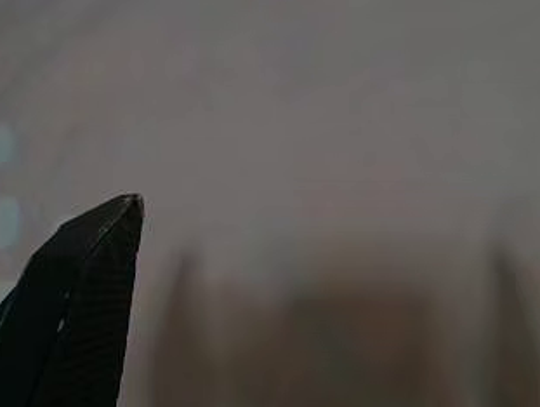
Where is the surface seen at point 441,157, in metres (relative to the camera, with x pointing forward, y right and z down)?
(0.166, 0.041, -0.011)

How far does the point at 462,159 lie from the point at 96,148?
97 millimetres

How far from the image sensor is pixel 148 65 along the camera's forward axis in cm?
19.2

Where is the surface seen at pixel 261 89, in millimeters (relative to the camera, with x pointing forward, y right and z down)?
(180, -2, -30)

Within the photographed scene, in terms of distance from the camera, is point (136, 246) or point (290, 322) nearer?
point (136, 246)

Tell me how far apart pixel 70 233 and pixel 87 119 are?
4.05 inches

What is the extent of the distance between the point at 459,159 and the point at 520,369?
0.05m

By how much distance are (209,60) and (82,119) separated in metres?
0.04

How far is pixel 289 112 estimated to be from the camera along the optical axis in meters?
0.18

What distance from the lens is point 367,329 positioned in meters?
0.17

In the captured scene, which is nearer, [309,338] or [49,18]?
[309,338]

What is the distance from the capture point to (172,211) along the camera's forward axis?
0.18 m

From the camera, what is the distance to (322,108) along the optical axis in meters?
0.17

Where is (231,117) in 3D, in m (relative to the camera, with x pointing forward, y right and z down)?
(0.180, -0.010, -0.023)

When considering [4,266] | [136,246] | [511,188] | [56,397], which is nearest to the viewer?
[56,397]

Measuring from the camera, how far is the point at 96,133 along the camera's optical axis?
0.625 feet

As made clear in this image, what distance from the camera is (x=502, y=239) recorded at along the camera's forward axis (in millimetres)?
161

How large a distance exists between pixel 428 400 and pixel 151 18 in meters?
0.13

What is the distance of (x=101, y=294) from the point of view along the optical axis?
9.2 cm

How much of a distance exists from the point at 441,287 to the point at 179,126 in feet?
0.26

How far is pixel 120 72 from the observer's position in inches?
7.65

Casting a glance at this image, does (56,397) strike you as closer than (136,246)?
Yes

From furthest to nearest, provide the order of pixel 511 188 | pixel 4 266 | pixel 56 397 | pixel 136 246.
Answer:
pixel 4 266
pixel 511 188
pixel 136 246
pixel 56 397
